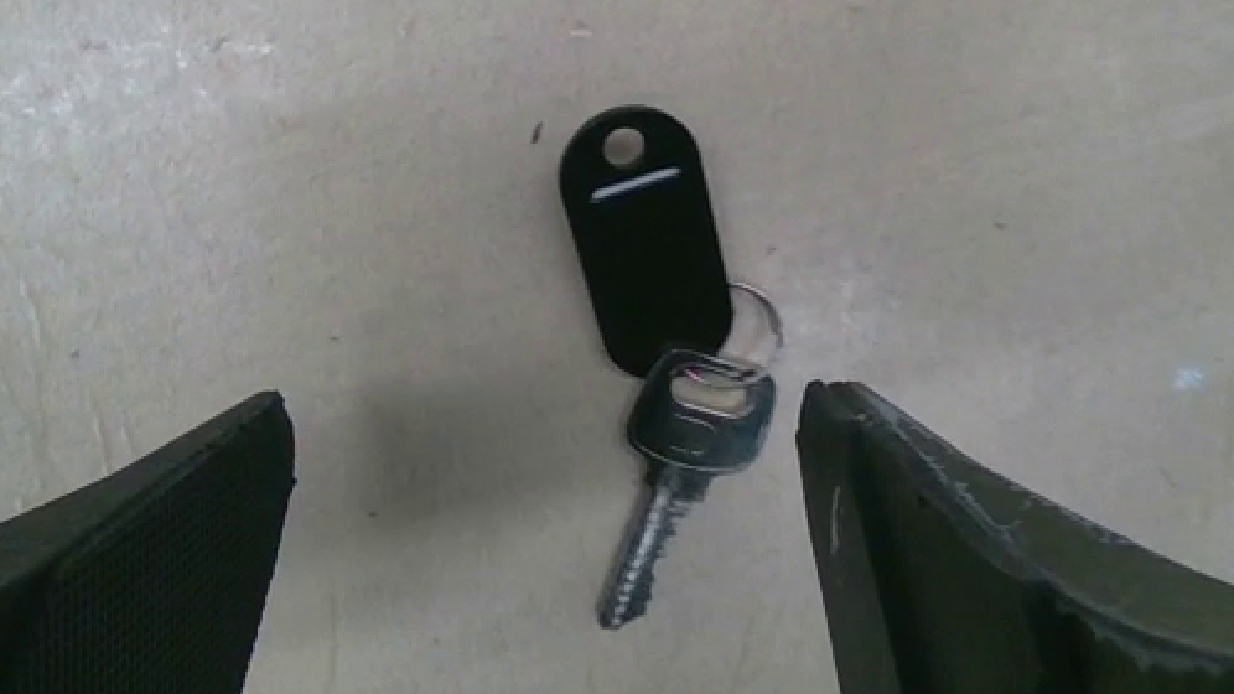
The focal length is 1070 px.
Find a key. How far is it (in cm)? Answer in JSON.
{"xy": [707, 400], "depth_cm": 17.8}
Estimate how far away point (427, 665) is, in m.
0.183
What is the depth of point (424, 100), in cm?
16.5
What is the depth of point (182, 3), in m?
0.157
